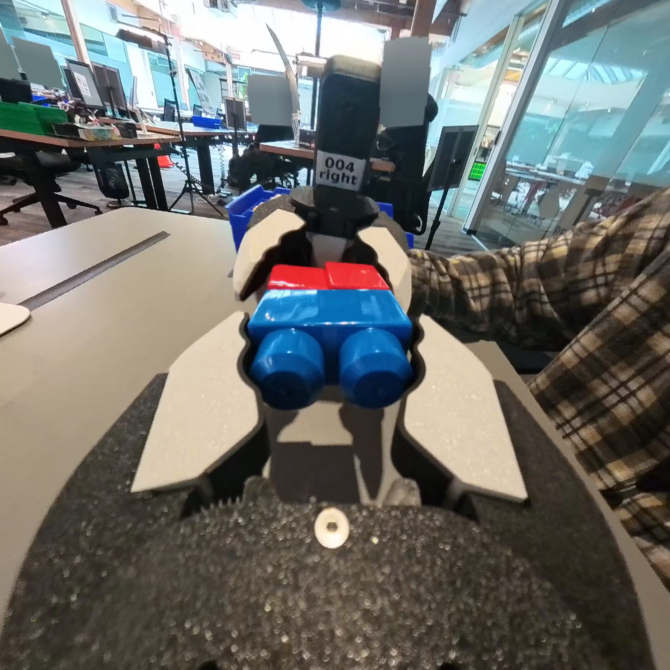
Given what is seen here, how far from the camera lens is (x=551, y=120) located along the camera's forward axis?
2.92 meters

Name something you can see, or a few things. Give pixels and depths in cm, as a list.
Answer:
- grey table (90, 290): 37.2 cm
- blue block (328, 315): 11.0 cm

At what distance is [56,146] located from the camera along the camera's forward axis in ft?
5.60

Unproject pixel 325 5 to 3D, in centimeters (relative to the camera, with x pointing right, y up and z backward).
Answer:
(-8.7, 309.5, -264.3)

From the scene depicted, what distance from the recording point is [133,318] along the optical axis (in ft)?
1.10

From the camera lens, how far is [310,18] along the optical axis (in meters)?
4.93

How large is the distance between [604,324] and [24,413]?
0.54m

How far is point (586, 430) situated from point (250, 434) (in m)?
0.38

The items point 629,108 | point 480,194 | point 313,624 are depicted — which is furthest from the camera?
point 480,194

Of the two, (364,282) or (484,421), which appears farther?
(364,282)

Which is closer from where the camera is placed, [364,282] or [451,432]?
[451,432]

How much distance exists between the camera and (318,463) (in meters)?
0.22

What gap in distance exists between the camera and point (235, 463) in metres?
0.07

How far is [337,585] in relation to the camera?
0.141 ft

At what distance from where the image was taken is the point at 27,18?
456.4 cm

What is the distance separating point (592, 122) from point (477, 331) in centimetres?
353.3

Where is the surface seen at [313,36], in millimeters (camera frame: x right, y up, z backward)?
(-381, 5205, -4907)

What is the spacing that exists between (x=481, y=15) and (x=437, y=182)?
510.8 centimetres
